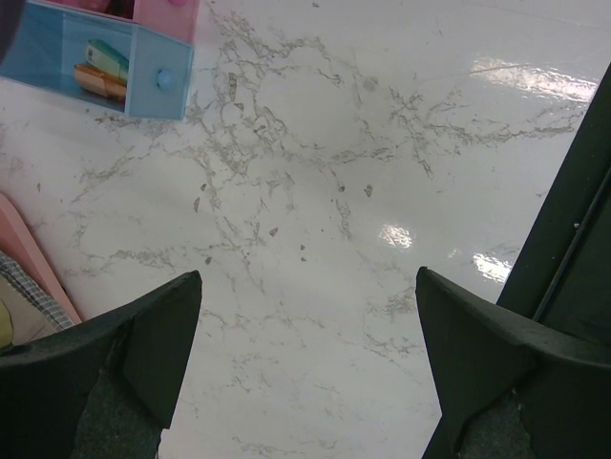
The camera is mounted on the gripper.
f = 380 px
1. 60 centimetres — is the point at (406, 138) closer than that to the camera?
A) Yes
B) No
A)
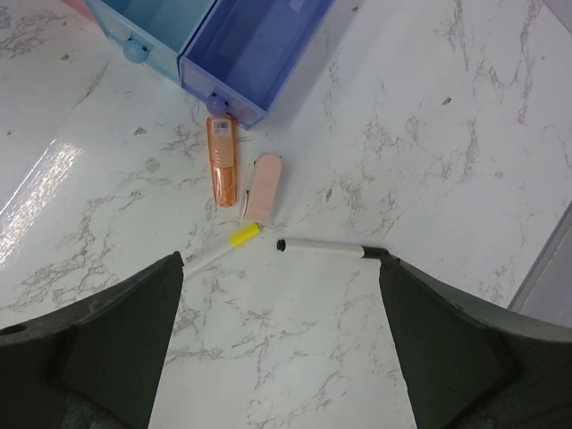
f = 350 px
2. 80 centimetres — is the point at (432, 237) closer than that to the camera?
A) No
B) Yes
B)
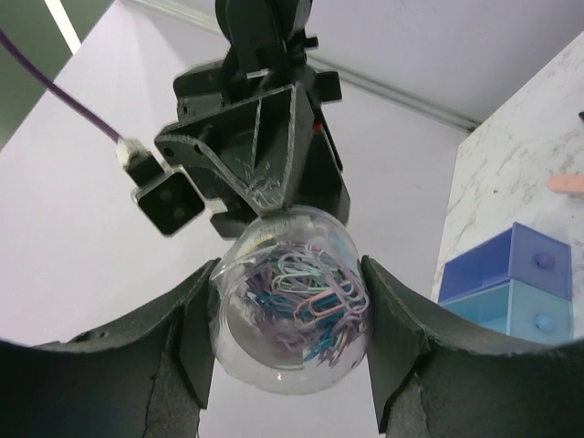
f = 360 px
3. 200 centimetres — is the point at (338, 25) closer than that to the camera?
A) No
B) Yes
B)
